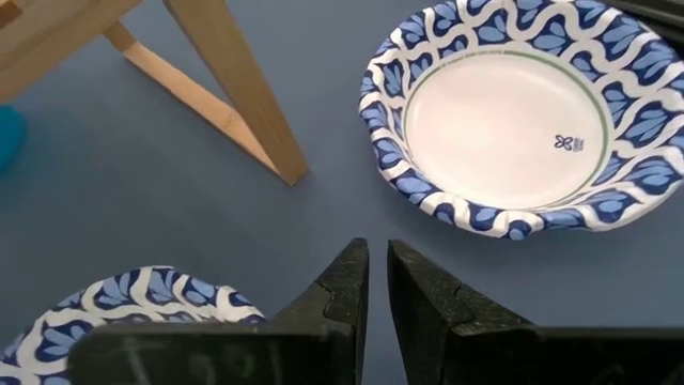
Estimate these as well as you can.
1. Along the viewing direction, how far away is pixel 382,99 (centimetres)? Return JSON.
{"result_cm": 22.2}
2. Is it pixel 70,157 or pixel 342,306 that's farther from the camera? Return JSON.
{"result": "pixel 70,157"}
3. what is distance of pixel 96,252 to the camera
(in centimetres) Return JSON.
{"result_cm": 25.2}
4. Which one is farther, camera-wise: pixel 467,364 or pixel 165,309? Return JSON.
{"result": "pixel 165,309"}
